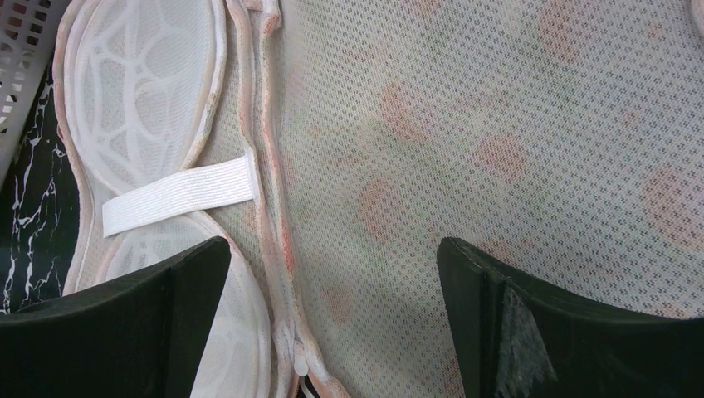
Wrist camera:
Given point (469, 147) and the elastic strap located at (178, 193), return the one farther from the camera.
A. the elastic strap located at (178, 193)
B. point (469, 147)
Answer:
A
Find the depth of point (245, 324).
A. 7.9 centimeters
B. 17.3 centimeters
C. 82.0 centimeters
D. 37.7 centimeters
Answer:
B
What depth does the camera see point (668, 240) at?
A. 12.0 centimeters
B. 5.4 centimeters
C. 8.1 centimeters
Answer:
A
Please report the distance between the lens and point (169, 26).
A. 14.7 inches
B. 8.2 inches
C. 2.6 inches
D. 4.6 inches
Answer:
B
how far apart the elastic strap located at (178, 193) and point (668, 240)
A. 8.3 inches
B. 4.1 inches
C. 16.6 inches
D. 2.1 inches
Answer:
A
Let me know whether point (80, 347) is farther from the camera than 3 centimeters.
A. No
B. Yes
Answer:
B
